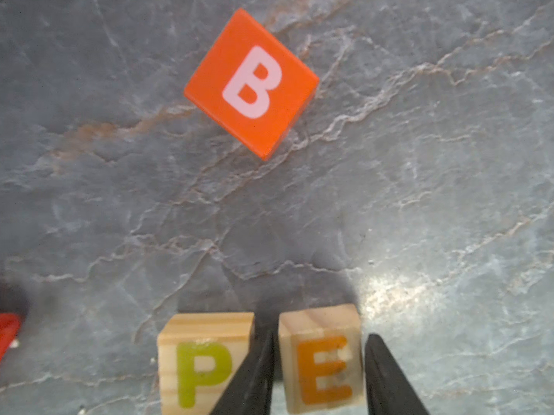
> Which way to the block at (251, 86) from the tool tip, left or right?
Left
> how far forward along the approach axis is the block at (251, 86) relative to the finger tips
21 millimetres
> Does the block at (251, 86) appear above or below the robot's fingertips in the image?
Above
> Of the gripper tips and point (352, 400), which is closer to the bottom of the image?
Point (352, 400)
